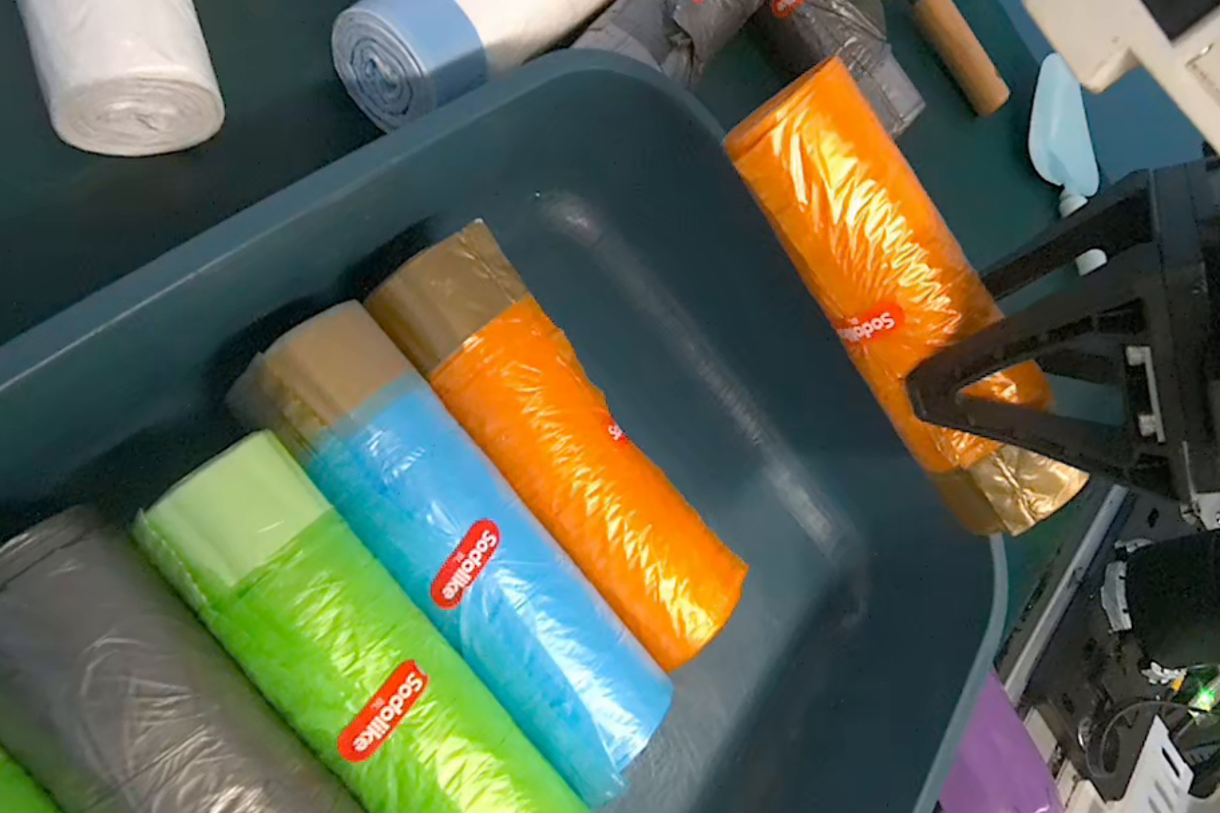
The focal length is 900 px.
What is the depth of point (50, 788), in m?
0.192
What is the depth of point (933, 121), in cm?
52.7
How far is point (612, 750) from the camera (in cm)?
25.2
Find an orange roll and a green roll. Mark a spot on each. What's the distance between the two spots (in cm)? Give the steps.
Orange roll: pixel (454, 305), depth ≈ 26.8 cm
Green roll: pixel (248, 539), depth ≈ 21.7 cm
Difference in the image plane ≈ 6.3 cm
Depth difference = 26.8 - 21.7 = 5.1 cm
Total distance = √(difference in the image plane² + depth difference²) = √(6.3² + 5.1²) = 8.1 cm
